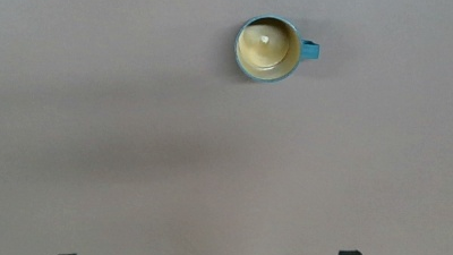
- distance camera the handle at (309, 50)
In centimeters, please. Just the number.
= 59.5
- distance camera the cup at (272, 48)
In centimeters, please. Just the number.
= 61.5
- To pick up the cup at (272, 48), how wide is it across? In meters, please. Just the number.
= 0.090
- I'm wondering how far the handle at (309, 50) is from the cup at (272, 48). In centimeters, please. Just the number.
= 5.3
